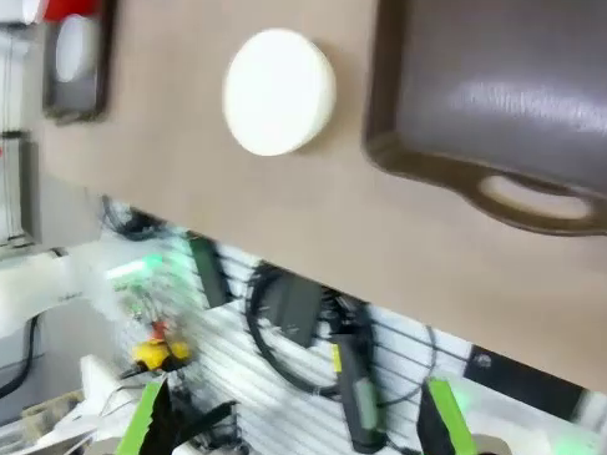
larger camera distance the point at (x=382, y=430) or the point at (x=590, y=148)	the point at (x=382, y=430)
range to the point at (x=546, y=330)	0.307 m
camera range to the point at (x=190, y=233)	0.778 m
